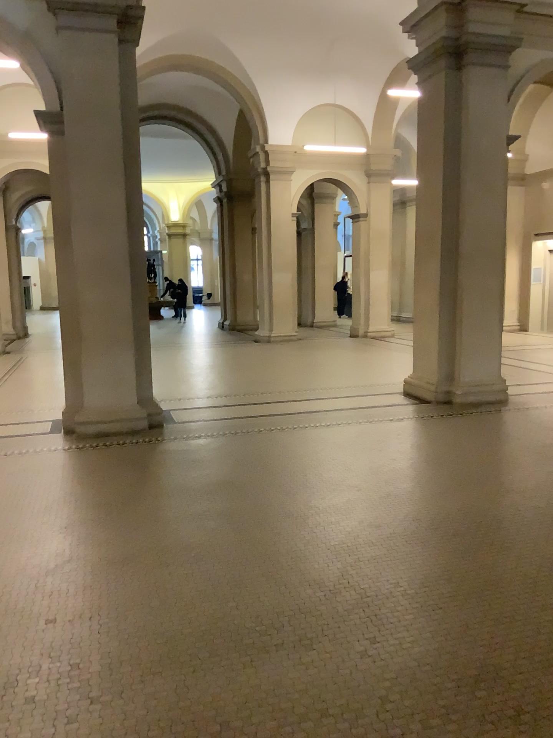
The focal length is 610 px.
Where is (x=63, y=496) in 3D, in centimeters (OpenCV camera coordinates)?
(-153, 97, 440)

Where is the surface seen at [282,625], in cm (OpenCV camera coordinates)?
(3, 117, 271)

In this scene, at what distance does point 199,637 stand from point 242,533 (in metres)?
1.09

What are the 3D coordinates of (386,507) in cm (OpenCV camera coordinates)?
(74, 97, 407)

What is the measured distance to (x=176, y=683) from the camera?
2.34 m

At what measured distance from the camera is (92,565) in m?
3.33

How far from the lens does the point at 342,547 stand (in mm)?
3484

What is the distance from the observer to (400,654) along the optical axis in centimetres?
249

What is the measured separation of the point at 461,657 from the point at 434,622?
25 centimetres

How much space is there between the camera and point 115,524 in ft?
12.7

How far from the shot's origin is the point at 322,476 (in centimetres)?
473

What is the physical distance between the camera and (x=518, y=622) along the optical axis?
8.85 feet

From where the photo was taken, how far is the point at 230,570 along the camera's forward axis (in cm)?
324

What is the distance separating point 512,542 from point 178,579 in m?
1.89

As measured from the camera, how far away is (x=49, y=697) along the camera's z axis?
2273 mm

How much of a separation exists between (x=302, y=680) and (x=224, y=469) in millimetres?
2637
